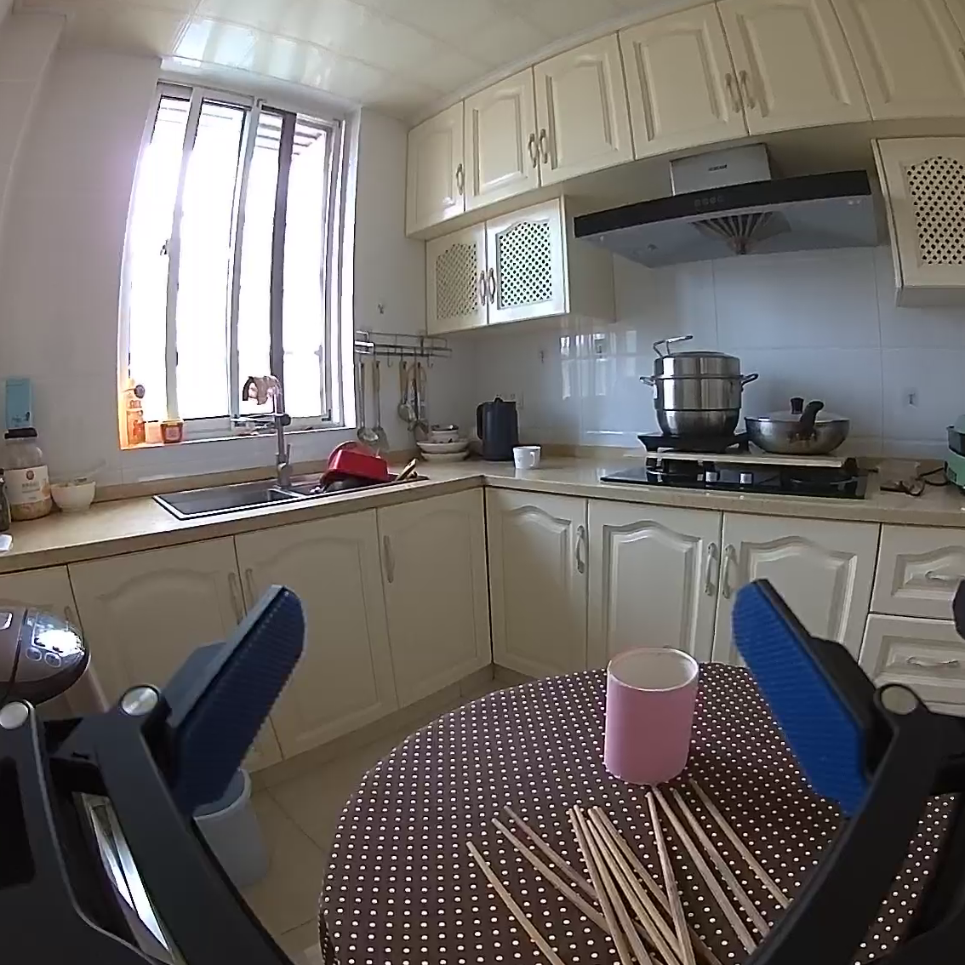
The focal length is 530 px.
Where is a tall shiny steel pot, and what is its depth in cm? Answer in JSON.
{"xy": [699, 387], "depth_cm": 135.7}
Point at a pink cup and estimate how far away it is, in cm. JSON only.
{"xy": [637, 744], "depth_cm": 37.1}
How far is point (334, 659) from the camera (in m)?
1.225
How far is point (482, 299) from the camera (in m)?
1.875
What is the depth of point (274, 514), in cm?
110.8
